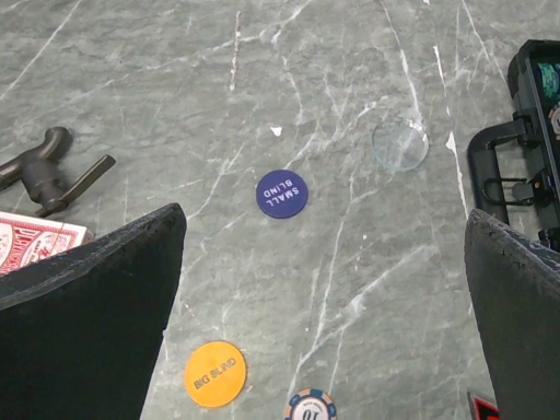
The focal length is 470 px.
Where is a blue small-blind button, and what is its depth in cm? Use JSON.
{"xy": [281, 193], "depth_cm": 44.1}
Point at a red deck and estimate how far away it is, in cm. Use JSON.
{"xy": [11, 245], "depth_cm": 38.5}
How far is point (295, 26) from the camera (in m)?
0.529
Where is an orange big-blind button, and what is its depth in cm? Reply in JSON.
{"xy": [213, 372], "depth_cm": 37.1}
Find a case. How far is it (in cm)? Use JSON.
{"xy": [526, 114], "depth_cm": 45.6}
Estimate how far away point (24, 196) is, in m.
0.417
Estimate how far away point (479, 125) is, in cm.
49.9
